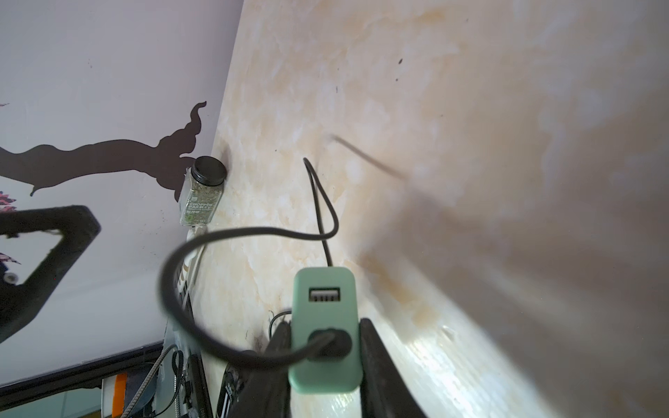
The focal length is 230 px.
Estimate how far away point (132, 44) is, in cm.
33.8
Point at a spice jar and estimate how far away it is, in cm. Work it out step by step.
Position in the image: (200, 195)
Endpoints: (192, 225), (211, 157)
Apparent span = √((211 - 192)² + (225 - 157)²) = 71 px
Physical span ≈ 11.1 cm
Distance from the camera = focal length × physical span / apparent span = 230 × 11.1 / 71 = 36.0 cm
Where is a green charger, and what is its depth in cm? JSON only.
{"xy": [324, 286], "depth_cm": 9.6}
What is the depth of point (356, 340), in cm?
8.6
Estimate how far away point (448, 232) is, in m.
0.11
